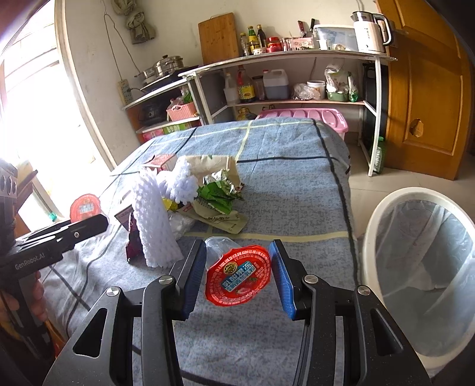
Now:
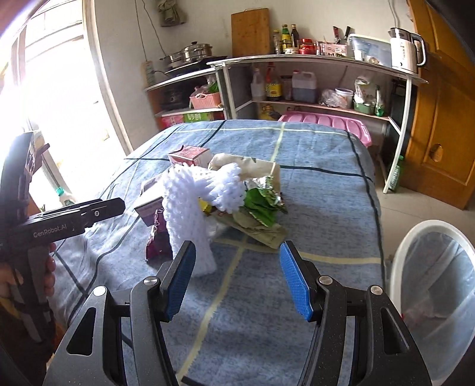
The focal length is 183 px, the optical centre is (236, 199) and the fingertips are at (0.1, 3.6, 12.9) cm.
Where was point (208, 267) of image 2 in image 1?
[174, 258]
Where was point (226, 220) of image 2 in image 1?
[190, 214]
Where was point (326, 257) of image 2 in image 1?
[288, 237]
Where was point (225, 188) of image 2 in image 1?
[177, 183]
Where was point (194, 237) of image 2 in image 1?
[159, 229]
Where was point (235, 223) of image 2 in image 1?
[197, 215]
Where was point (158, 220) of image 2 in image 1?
[132, 221]
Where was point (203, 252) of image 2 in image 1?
[170, 245]
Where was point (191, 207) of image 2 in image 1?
[154, 204]
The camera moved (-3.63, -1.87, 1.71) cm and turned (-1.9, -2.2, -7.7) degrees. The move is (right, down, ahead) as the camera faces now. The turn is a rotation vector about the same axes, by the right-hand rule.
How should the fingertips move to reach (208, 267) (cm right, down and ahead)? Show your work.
In image 1: (174, 258)
Lens distortion: too large to triangulate
Estimated depth: about 15.3 cm
Right of the camera: about -2.5 cm
Down from the camera: about 6.0 cm
From the fingertips = (right, down, depth) - fingertips = (-2.5, 6.0, 15.3) - (0.1, 3.6, 12.9) = (-2.6, 2.4, 2.4) cm
Between the fingers? no
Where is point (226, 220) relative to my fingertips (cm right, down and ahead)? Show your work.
In image 1: (190, 214)
Lens distortion: small
With the camera's turn undone = (190, 214) rotated by (1.9, 2.2, 7.7) degrees = (196, 202)
Parallax in x = 196 - 226 = -30 px
Pixels from centre = 196 - 236 = -40 px
Depth = (focal length * move right - pixels from centre * move ahead) / parallax = (183 * (-3.63) - (-40) * 1.71) / (-30) = (-664.29 - (-68.4)) / (-30) = -595.89 / (-30) = 19.9 cm
Right of the camera = (x - centre x) * depth / focal length = (226 - 236) * 19.9 / 183 = -1.1 cm
Down from the camera = (y - centre y) * depth / focal length = (220 - 199) * 19.9 / 183 = 2.3 cm
From the fingertips = (right, down, depth) - fingertips = (-1.1, 2.3, 19.9) - (0.1, 3.6, 12.9) = (-1.2, -1.3, 7.0) cm
Between the fingers? no
